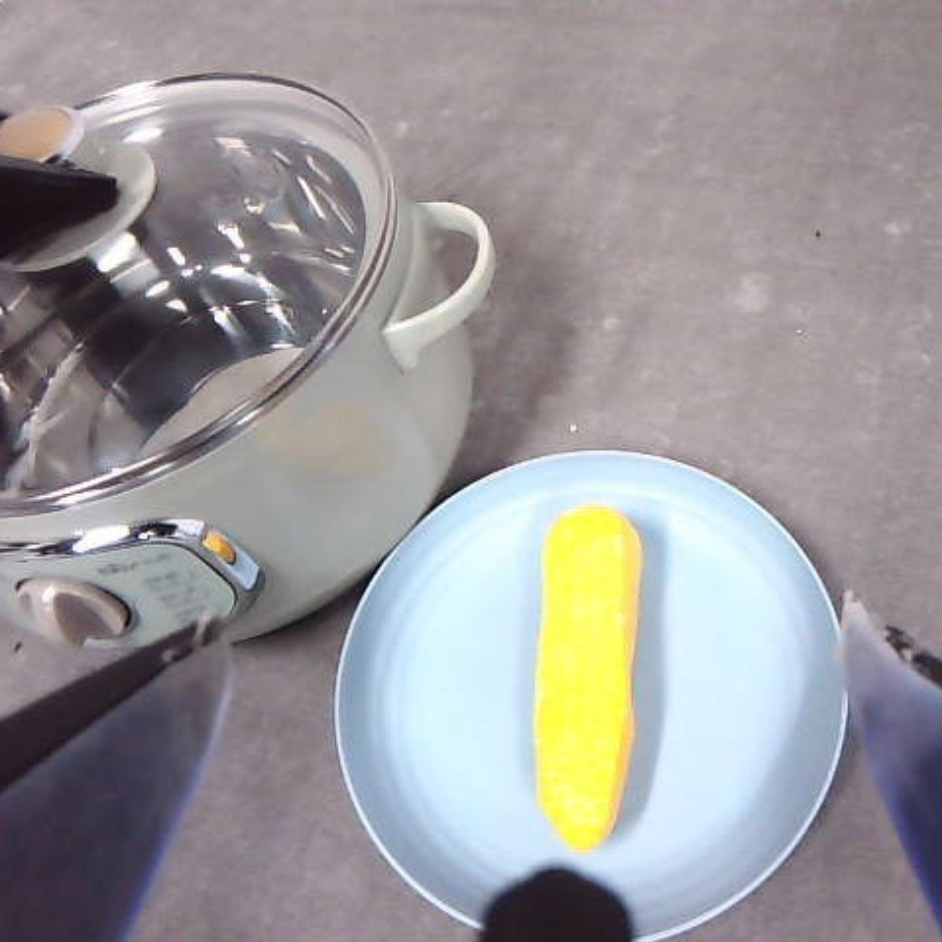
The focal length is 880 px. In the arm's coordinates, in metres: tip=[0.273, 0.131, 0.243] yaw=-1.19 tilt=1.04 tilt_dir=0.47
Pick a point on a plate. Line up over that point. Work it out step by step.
Plate: pixel (738, 699)
Going straight down, the gripper lands at: (638, 940)
Offset right in the image: about 0.046 m
Offset up in the image: about 0.082 m
Image right, in the arm's axes = (cos(yaw), sin(yaw)) = (cos(-1.19), sin(-1.19)) = (0.372, -0.928)
Image up, in the arm's axes = (-sin(yaw), cos(yaw)) = (0.928, 0.372)
Move = offset right * image right + offset up * image up = 0.046 * (0.372, -0.928) + 0.082 * (0.928, 0.372) = (0.093, -0.012) m
Goal = tip + move = (0.273, 0.131) + (0.093, -0.012) = (0.366, 0.119) m
Length of the move = sqrt(0.093^2 + (-0.012)^2) = 0.094 m
Lined up already (within 0.02 m)? 0.094 >= 0.02, so no
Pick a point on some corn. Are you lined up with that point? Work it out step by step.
Corn: pixel (590, 545)
Going straight down, the gripper lands at: (638, 940)
Offset right in the image: about -0.008 m
Offset up in the image: about 0.134 m
Image right, in the arm's axes = (cos(yaw), sin(yaw)) = (cos(-1.19), sin(-1.19)) = (0.372, -0.928)
Image up, in the arm's axes = (-sin(yaw), cos(yaw)) = (0.928, 0.372)
Move = offset right * image right + offset up * image up = -0.008 * (0.372, -0.928) + 0.134 * (0.928, 0.372) = (0.121, 0.057) m
Goal = tip + move = (0.273, 0.131) + (0.121, 0.057) = (0.394, 0.188) m
Length of the move = sqrt(0.121^2 + 0.057^2) = 0.134 m
Lined up (within 0.02 m)? 0.134 >= 0.02, so no
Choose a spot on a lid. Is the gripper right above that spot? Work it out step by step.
Lid: pixel (61, 378)
Going straight down, the gripper lands at: (638, 940)
Offset right in the image: about -0.259 m
Offset up in the image: about 0.237 m
Image right, in the arm's axes = (cos(yaw), sin(yaw)) = (cos(-1.19), sin(-1.19)) = (0.372, -0.928)
Image up, in the arm's axes = (-sin(yaw), cos(yaw)) = (0.928, 0.372)
Move = offset right * image right + offset up * image up = -0.259 * (0.372, -0.928) + 0.237 * (0.928, 0.372) = (0.124, 0.329) m
Goal = tip + move = (0.273, 0.131) + (0.124, 0.329) = (0.397, 0.460) m
Length of the move = sqrt(0.124^2 + 0.329^2) = 0.352 m
Lined up (within 0.02 m)? 0.352 >= 0.02, so no
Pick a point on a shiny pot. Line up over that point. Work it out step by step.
Shiny pot: pixel (187, 412)
Going straight down, the gripper lands at: (638, 940)
Offset right in the image: about -0.216 m
Offset up in the image: about 0.245 m
Image right, in the arm's axes = (cos(yaw), sin(yaw)) = (cos(-1.19), sin(-1.19)) = (0.372, -0.928)
Image up, in the arm's axes = (-sin(yaw), cos(yaw)) = (0.928, 0.372)
Move = offset right * image right + offset up * image up = -0.216 * (0.372, -0.928) + 0.245 * (0.928, 0.372) = (0.147, 0.292) m
Goal = tip + move = (0.273, 0.131) + (0.147, 0.292) = (0.420, 0.423) m
Length of the move = sqrt(0.147^2 + 0.292^2) = 0.327 m
Lined up already (within 0.02 m)? 0.327 >= 0.02, so no
